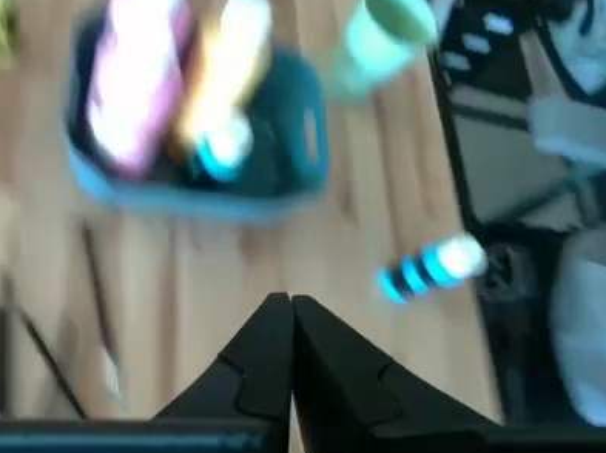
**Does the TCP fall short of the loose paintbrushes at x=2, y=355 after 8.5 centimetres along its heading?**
Yep.

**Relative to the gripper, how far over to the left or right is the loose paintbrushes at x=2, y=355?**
Roughly 177 millimetres left for the loose paintbrushes at x=2, y=355.

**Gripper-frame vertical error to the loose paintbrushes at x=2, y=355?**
The up/down move of the end effector in its own frame that lines it up with the loose paintbrushes at x=2, y=355 is 135 millimetres down.

